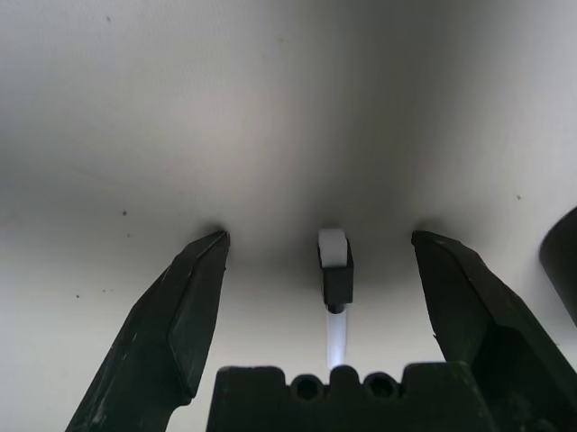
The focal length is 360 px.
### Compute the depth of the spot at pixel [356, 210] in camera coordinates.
11.3 cm

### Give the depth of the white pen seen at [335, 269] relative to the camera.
11.6 cm

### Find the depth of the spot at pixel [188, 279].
9.1 cm

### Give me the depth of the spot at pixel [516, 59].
8.1 cm

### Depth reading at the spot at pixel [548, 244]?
12.2 cm

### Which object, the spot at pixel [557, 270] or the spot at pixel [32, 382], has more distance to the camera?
the spot at pixel [32, 382]

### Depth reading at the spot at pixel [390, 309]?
14.6 cm

